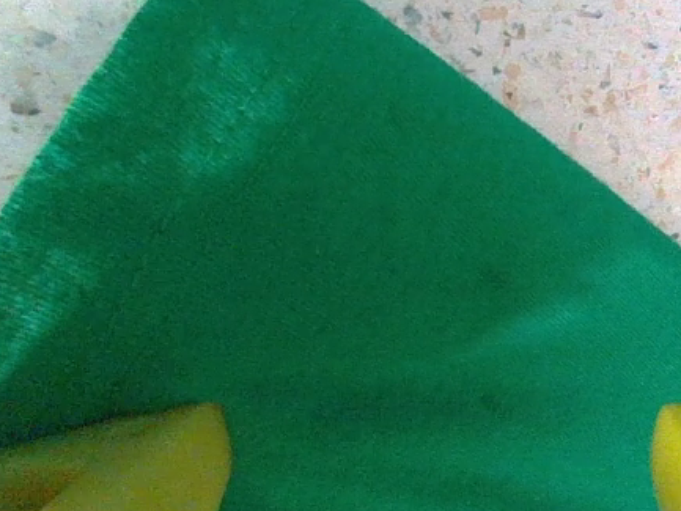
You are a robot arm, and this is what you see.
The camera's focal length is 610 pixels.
Distance from the fingertips to the green cloth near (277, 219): 4 cm.
